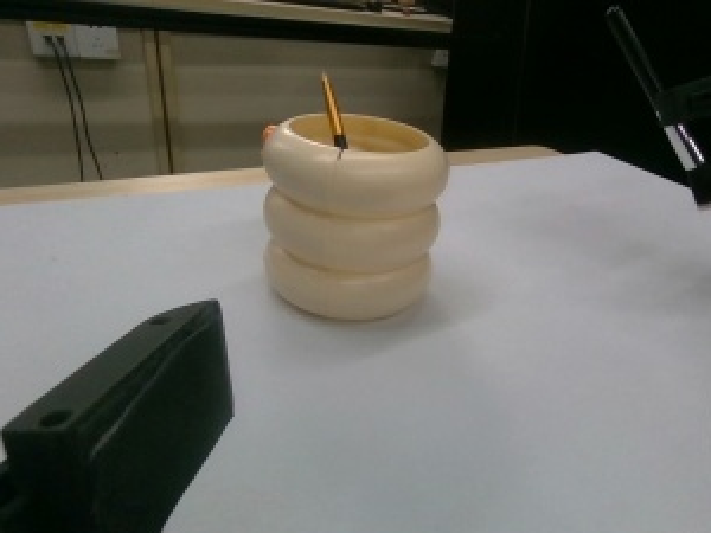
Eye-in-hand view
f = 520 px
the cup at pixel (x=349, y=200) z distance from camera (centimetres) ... 25
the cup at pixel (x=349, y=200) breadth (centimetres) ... 10
